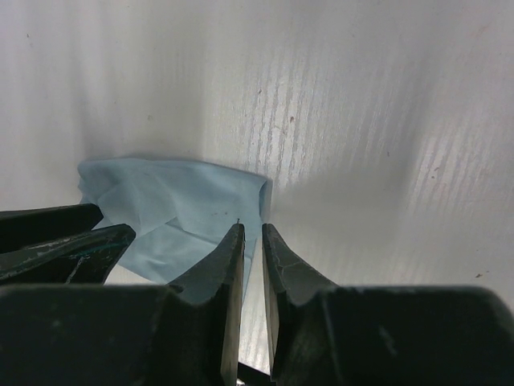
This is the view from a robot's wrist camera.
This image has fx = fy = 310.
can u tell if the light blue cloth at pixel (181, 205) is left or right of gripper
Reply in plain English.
For alignment with the light blue cloth at pixel (181, 205), the direction of travel is left.
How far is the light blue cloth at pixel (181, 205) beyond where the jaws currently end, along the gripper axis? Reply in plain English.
Projected onto the approach axis, the distance from the fingertips to the light blue cloth at pixel (181, 205) comes to 0.03 metres.
